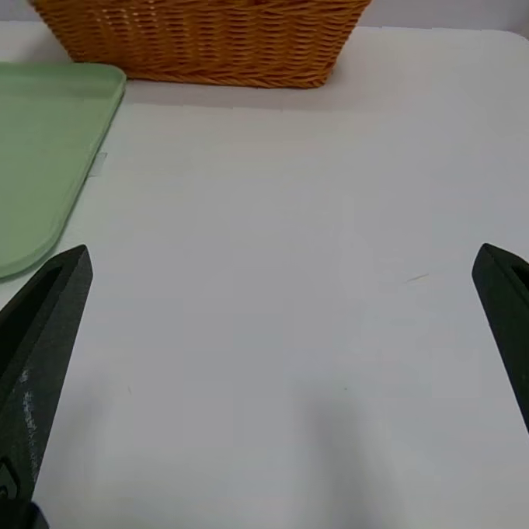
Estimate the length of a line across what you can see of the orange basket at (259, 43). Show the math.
Physical size ≈ 23.6 cm
Edge pixels: (61, 43), (343, 43)
Apparent size = 343 − 61 = 282 px
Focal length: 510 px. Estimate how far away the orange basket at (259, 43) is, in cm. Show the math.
Depth = focal length × physical size / apparent size = 510 × 23.6 / 282 = 42.7 cm
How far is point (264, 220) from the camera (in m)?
0.295
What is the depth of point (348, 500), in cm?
17.4
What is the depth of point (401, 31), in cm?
55.8
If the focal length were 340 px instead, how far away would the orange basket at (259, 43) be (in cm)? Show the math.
Depth = focal length × physical size / apparent size = 340 × 23.6 / 282 = 28.5 cm
